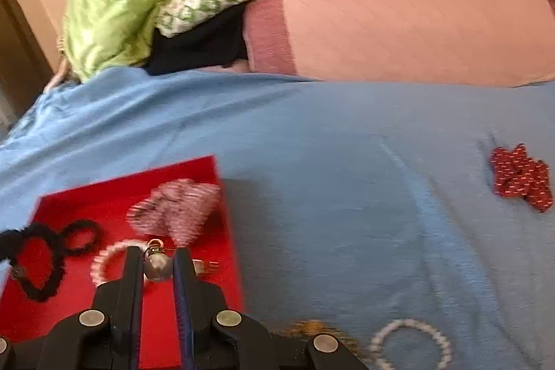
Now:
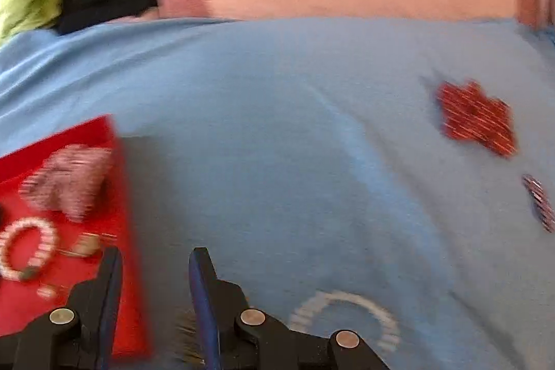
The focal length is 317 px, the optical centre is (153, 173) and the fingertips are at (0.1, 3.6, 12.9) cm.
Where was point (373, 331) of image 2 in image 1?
[433, 353]
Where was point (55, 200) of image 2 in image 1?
[162, 227]
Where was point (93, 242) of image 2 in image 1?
[197, 267]
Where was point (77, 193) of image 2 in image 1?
[185, 222]
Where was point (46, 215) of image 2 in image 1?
[151, 239]
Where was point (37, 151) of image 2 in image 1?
[143, 181]
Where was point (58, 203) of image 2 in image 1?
[165, 229]
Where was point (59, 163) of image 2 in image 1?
[167, 194]
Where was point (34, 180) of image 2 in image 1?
[143, 206]
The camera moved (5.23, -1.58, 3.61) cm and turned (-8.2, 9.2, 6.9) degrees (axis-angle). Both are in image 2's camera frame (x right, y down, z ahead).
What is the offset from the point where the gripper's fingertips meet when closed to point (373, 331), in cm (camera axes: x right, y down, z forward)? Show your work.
Same point in image 1: (433, 353)
Lens distortion: too large to triangulate
Estimated depth ~ 14.5 cm
Right of the camera ~ 13.9 cm
Down from the camera ~ 9.9 cm
Offset = (right, down, depth) - fingertips = (13.9, 9.9, 14.5) - (0.1, 3.6, 12.9) = (13.8, 6.3, 1.6) cm
Between the fingers? no
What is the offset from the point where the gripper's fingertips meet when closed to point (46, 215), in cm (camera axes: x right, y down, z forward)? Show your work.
Same point in image 1: (151, 239)
Lens distortion: too large to triangulate
Estimated depth ~ 30.4 cm
Right of the camera ~ -10.8 cm
Down from the camera ~ 4.2 cm
Offset = (right, down, depth) - fingertips = (-10.8, 4.2, 30.4) - (0.1, 3.6, 12.9) = (-10.9, 0.6, 17.5) cm
Between the fingers? no
